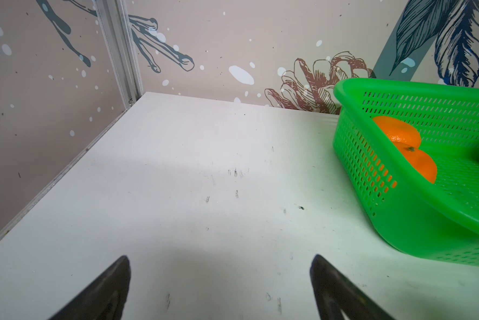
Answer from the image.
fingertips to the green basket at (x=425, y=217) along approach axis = 60 mm
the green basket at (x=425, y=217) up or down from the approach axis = down
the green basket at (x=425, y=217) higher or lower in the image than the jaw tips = higher
